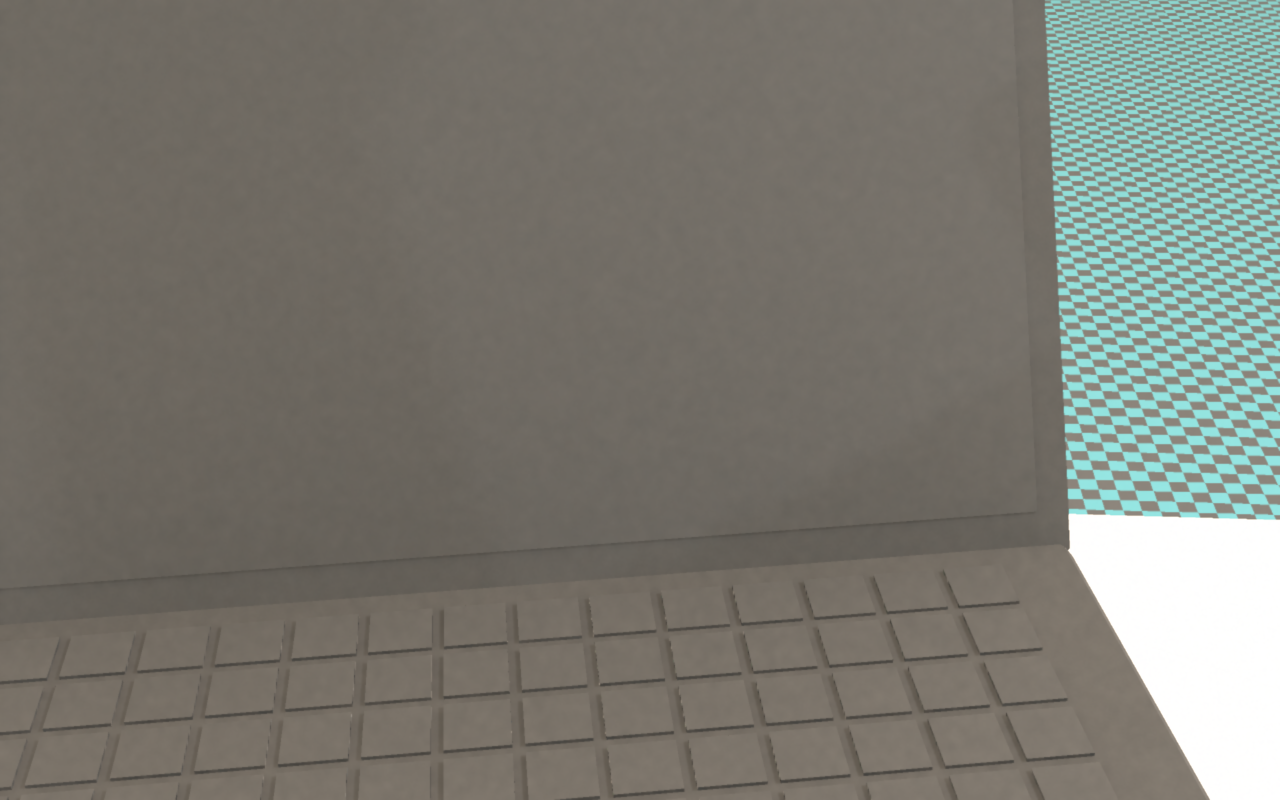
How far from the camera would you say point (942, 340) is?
0.436 meters

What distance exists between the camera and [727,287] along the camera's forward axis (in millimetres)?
431

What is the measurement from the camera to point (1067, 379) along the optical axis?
2.125 metres

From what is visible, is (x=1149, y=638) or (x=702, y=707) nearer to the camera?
(x=702, y=707)

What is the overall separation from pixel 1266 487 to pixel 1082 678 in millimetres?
1631

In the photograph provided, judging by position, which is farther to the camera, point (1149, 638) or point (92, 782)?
point (1149, 638)

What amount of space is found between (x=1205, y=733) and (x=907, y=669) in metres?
0.074

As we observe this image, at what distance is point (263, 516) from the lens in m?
0.424

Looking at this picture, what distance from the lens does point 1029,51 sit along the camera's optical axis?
435 mm

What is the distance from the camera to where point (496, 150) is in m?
0.424

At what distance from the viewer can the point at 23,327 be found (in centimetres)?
41.6

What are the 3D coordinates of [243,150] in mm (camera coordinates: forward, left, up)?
(418, 103, 65)

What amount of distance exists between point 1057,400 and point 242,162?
0.743ft

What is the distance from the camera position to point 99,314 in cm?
41.8

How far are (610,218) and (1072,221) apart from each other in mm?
2246

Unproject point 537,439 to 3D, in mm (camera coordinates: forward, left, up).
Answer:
(429, 27, -10)

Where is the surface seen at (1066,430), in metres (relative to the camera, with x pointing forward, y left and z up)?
(2.017, -0.532, -0.038)

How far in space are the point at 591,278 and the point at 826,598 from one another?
0.104 metres

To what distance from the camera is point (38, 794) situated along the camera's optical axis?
365 millimetres

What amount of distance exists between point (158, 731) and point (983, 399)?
228 mm

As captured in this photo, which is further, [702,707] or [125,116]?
[125,116]
